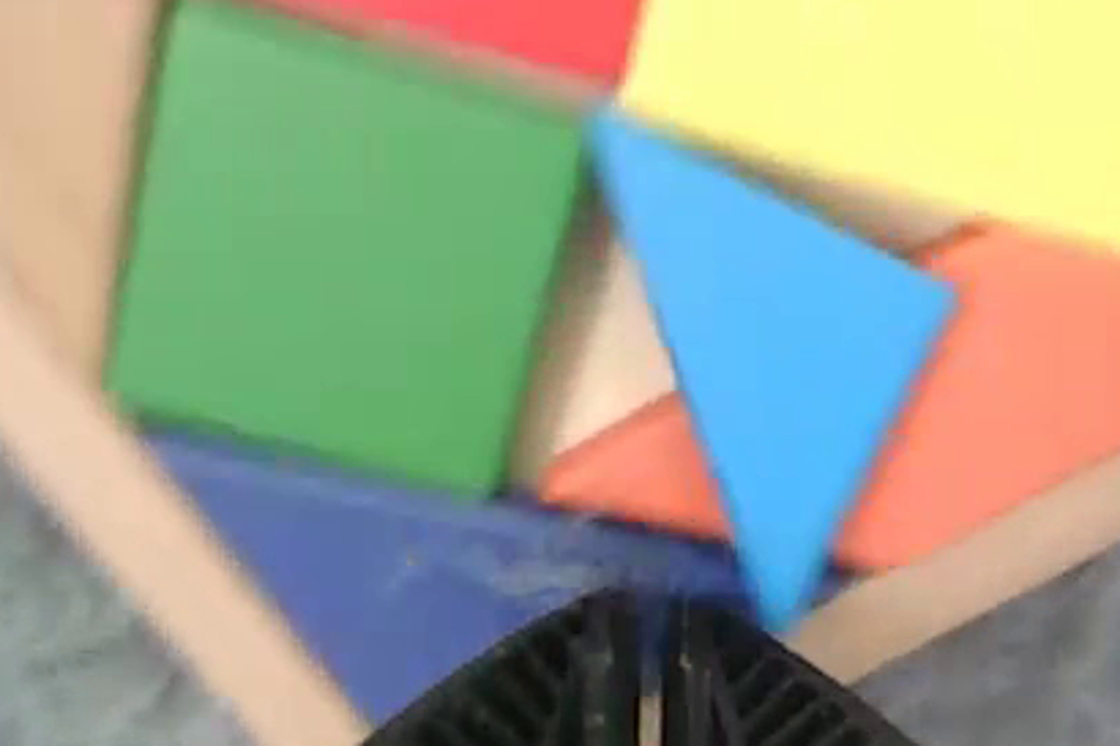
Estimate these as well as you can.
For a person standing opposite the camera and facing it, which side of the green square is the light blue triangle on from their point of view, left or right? left
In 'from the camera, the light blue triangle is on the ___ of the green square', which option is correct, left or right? right
